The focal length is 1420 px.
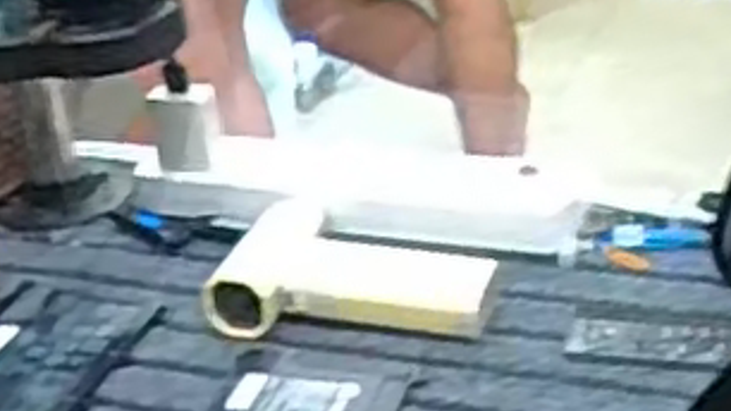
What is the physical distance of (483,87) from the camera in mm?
2360

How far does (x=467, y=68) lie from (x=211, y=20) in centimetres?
59.2

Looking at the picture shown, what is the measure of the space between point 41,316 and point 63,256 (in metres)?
0.069

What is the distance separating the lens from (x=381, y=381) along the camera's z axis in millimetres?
684

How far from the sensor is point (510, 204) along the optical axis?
0.804 meters

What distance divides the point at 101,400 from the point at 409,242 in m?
0.196

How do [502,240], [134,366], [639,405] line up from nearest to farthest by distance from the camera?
[639,405] → [134,366] → [502,240]

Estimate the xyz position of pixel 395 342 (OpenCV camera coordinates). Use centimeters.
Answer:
(1.5, 7.0, 71.8)

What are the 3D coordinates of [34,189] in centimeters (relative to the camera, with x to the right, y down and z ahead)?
(-20.6, -1.0, 88.9)

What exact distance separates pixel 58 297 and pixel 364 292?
176 millimetres

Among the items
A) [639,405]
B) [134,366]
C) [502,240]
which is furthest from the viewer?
[502,240]

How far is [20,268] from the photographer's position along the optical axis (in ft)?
2.661

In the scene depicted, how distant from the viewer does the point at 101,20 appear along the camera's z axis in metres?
0.781

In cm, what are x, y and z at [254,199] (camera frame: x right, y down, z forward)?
(-6.5, -0.3, 82.8)

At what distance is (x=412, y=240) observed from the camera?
791mm

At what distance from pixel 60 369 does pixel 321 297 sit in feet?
0.445

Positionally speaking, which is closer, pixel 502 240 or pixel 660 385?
pixel 660 385

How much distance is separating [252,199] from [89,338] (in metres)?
0.138

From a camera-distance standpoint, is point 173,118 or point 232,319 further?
point 173,118

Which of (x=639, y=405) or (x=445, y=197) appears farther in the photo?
(x=445, y=197)

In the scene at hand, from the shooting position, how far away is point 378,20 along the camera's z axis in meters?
2.219

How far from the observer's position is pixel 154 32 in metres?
0.791

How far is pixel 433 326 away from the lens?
71.3cm
